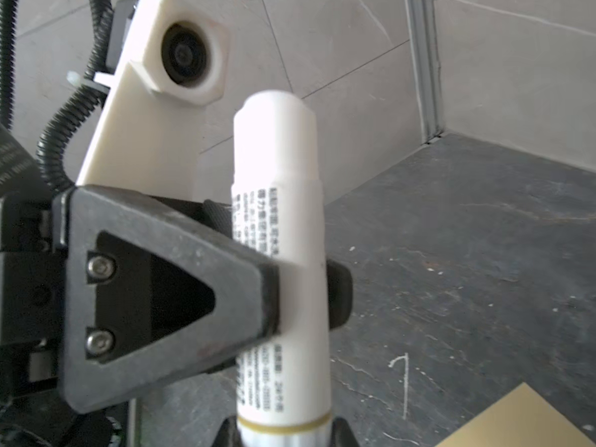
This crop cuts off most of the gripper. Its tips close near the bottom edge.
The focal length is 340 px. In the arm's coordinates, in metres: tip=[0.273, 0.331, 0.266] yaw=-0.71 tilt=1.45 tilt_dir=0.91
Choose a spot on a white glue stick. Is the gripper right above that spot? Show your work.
White glue stick: at (284, 393)
Spot straight below the gripper: (284, 433)
Offset right in the image ~ 0.008 m
Offset up in the image ~ -0.003 m
Image right, in the arm's axes = (cos(yaw), sin(yaw)) = (cos(-0.71), sin(-0.71)) = (0.758, -0.652)
Image up, in the arm's axes = (-sin(yaw), cos(yaw)) = (0.652, 0.758)
Move = offset right * image right + offset up * image up = 0.008 * (0.758, -0.652) + (-0.003) * (0.652, 0.758) = (0.004, -0.007) m
Goal = tip + move = (0.273, 0.331) + (0.004, -0.007) = (0.277, 0.324) m
Length of the move = sqrt(0.004**2 + (-0.007)**2) = 0.008 m
Lined up (within 0.02 m)? 0.008 < 0.02, so yes
